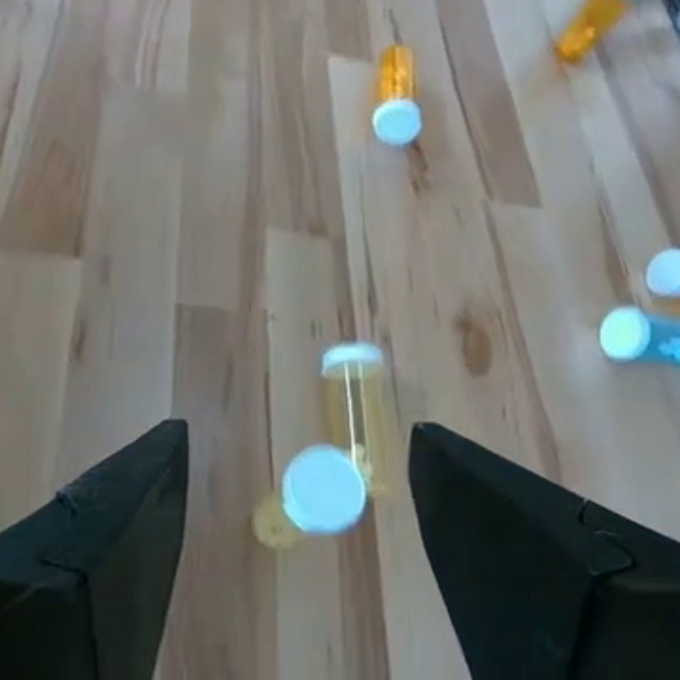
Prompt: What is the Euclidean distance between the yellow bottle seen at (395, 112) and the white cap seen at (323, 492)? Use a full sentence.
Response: Measured in 3D, the distance from the yellow bottle seen at (395, 112) to the white cap seen at (323, 492) is 0.242 meters.

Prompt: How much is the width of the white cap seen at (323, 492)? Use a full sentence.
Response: The real width of the white cap seen at (323, 492) is roughly 0.027 meters.

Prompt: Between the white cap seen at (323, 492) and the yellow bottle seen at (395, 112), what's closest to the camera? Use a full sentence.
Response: Out of the white cap seen at (323, 492) and the yellow bottle seen at (395, 112), closest to the camera is the white cap.

